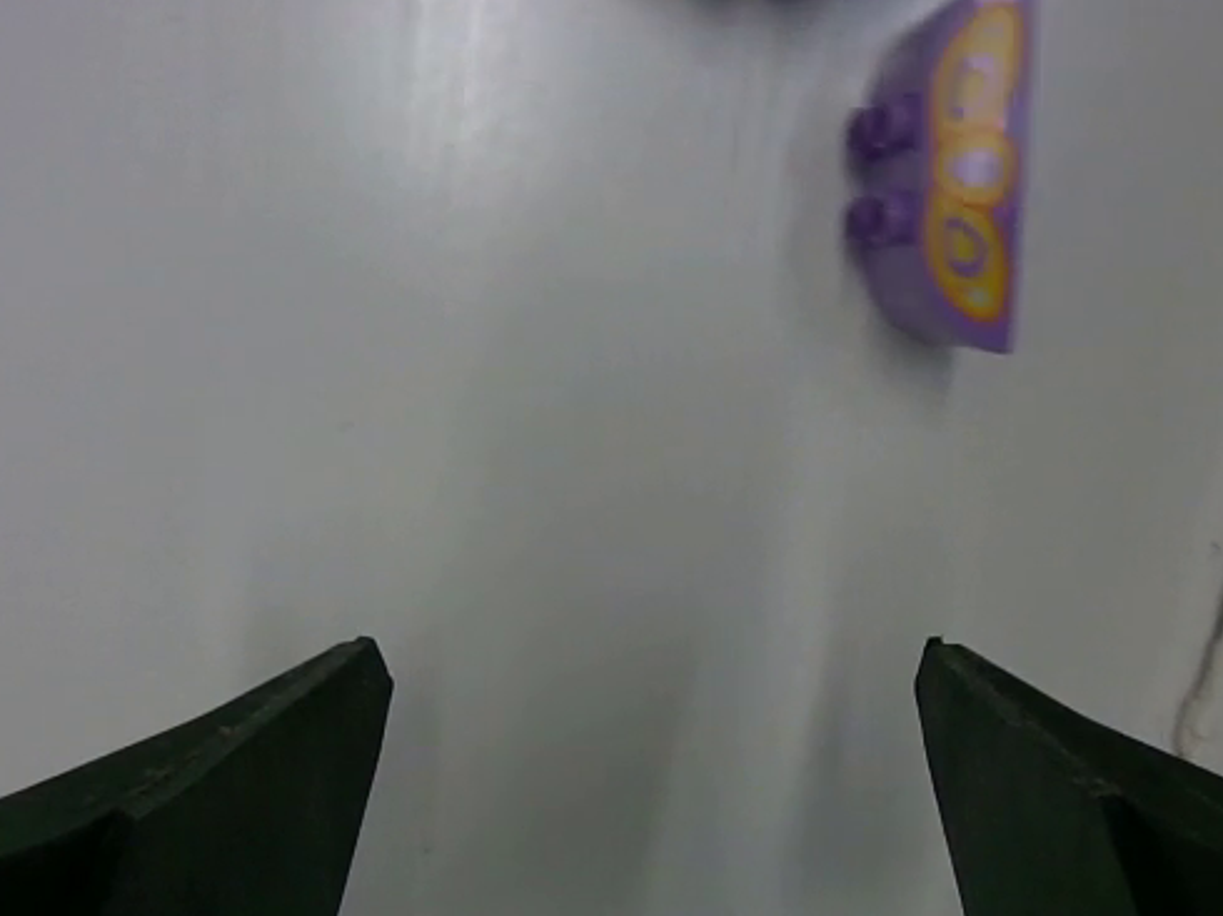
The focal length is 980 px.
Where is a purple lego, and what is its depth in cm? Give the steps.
Pixel: (942, 136)
Endpoints: (925, 341), (946, 5)
Span in the image = sqrt((946 - 925)^2 + (341 - 5)^2) = 337 px
Real span ≈ 5.7 cm
Distance = focal length * real span / span in the image = 980 * 5.7 / 337 = 16.6 cm
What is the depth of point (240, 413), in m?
0.186
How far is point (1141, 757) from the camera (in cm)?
9.7
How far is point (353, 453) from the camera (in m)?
0.191
